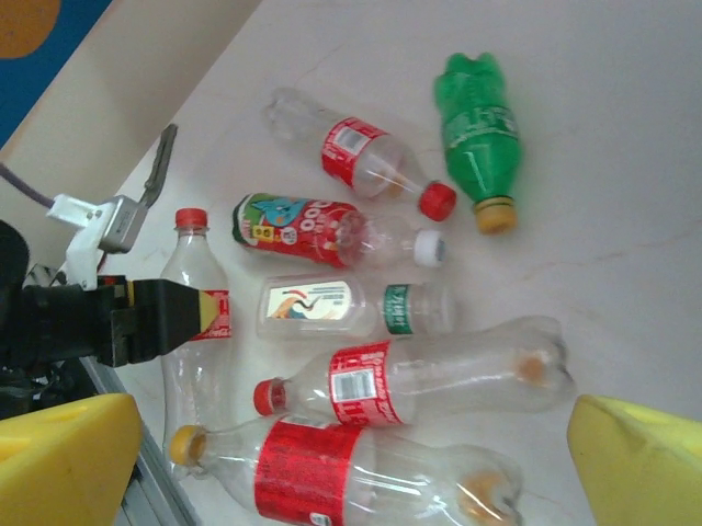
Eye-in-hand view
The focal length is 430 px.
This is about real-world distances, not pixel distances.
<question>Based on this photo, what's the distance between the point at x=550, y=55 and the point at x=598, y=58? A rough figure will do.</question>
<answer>4 centimeters.</answer>
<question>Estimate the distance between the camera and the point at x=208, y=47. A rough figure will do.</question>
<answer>67 centimeters.</answer>
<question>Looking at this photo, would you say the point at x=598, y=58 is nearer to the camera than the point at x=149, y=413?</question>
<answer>Yes.</answer>
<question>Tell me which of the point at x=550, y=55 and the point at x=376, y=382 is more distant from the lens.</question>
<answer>The point at x=550, y=55.</answer>
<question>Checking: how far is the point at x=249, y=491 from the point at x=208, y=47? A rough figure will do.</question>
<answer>65 centimeters.</answer>
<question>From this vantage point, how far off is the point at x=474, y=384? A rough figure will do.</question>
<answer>28 centimeters.</answer>
